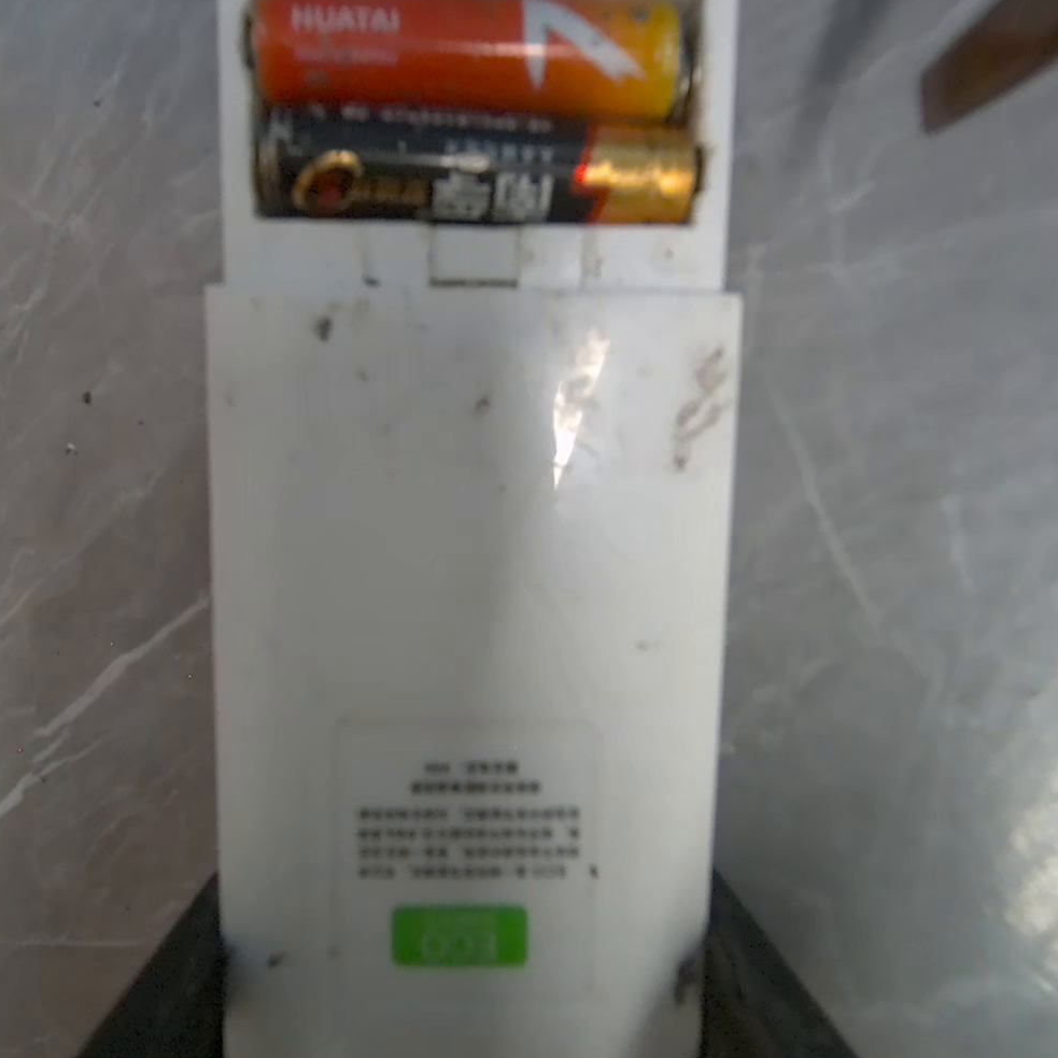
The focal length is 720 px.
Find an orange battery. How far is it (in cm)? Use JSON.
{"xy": [579, 55], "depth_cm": 7.1}
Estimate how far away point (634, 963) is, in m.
0.080
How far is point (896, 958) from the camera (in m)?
0.087
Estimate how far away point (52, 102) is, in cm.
13.0
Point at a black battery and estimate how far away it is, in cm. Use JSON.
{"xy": [342, 163], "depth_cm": 7.1}
